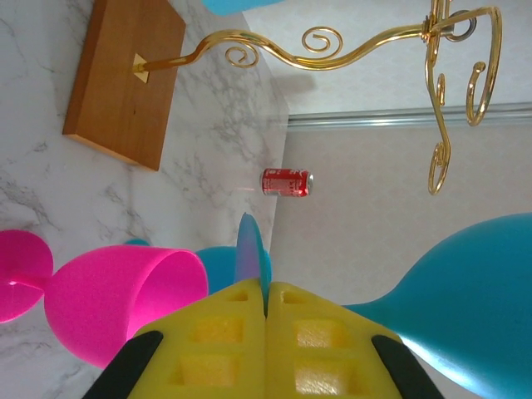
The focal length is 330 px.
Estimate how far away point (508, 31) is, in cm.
59.0
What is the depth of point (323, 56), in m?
0.728
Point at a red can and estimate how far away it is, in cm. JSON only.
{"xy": [278, 182], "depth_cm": 75.1}
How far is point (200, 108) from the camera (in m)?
0.525
